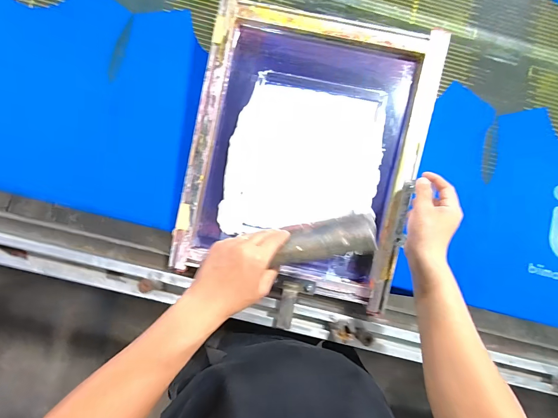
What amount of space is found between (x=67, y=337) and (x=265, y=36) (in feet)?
4.465

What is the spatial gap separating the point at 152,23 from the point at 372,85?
0.476m

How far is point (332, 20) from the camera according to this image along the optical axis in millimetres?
524

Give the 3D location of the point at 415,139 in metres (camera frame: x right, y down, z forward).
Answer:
(0.237, -0.120, 0.526)

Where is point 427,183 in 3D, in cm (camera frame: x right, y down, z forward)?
(23.3, -4.1, 47.6)

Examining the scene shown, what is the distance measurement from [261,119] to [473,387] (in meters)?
0.502

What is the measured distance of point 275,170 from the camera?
57.2cm

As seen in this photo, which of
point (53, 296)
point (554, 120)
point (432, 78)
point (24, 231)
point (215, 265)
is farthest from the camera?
point (53, 296)

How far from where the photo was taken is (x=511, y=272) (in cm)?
106.7

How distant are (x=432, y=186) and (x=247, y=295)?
0.345 metres

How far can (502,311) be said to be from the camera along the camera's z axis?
3.735 ft

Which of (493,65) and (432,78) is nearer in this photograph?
(432,78)

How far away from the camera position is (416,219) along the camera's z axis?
44.9 centimetres

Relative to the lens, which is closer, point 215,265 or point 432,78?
point 215,265

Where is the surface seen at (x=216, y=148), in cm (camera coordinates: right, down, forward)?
(-11.5, -11.1, 56.2)

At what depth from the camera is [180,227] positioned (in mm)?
558

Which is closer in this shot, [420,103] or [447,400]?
[447,400]

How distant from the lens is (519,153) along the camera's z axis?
68.0cm

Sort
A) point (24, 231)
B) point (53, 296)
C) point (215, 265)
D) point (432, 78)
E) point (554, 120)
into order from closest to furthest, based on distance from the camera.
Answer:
point (215, 265), point (432, 78), point (24, 231), point (554, 120), point (53, 296)

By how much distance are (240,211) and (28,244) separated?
1.299ft

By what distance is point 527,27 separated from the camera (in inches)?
25.86

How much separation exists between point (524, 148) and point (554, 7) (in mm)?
321

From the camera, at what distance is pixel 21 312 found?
4.086 ft
